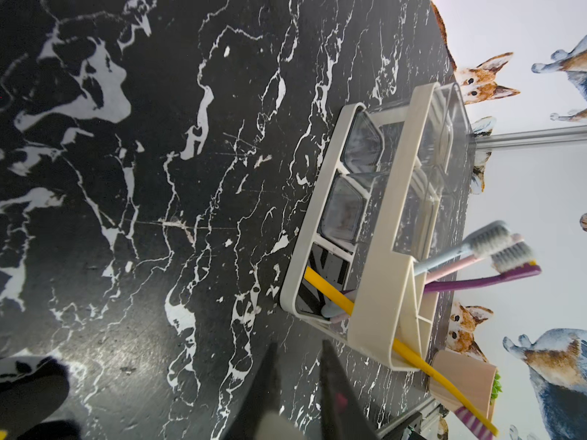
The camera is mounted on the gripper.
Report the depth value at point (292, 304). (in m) 0.230 meters
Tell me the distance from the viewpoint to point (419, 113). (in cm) 20.6 centimeters
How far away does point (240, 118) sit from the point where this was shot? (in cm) 19.3 centimeters
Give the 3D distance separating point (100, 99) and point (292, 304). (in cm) 19.4 centimeters
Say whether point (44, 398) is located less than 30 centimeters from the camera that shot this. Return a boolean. True
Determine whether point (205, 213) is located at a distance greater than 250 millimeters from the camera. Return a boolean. False
